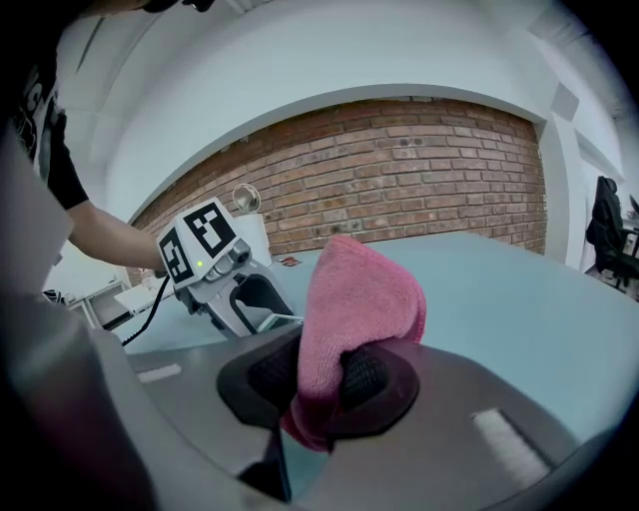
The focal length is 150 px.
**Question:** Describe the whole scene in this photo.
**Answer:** A wrist or hand-held gripper with black-padded jaws holds a pink cloth above a pale blue-green table. To the left, a person's arm reaches to another device with black-and-white square markers. Behind are white walls and a stretch of exposed brick, with a black chair at the far right.

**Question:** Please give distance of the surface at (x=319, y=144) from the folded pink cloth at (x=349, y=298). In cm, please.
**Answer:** 73.8

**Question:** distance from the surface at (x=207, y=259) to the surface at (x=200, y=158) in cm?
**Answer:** 97.6

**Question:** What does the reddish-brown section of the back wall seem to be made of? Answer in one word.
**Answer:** Brick

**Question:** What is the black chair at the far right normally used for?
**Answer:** It is normally used for sitting on, such as at a desk.

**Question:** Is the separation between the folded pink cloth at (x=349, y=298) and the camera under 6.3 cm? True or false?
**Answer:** False

